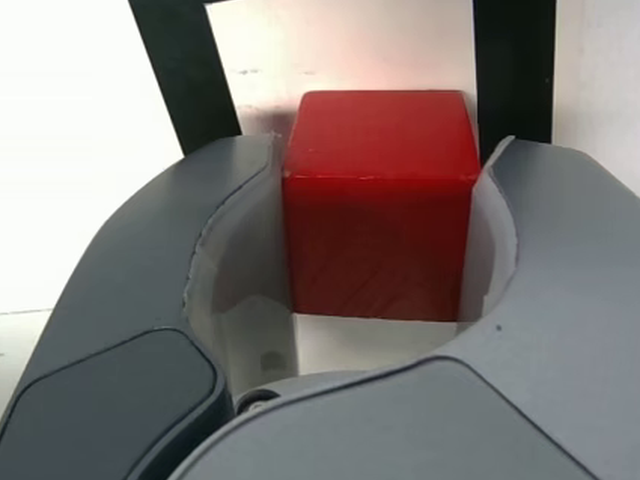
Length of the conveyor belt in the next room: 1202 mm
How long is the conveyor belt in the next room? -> 1202 mm
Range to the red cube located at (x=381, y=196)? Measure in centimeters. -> 11.6
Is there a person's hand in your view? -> No, there isn't.
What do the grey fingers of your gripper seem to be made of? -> They seem to be made of grey plastic.
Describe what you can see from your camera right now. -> A glossy red cube sits between two grey gripper fingers that curve in from the sides. Behind it is a pale, slightly shiny surface with two black strips running across it, and the area on the left is very bright.
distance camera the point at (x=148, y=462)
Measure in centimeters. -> 6.2
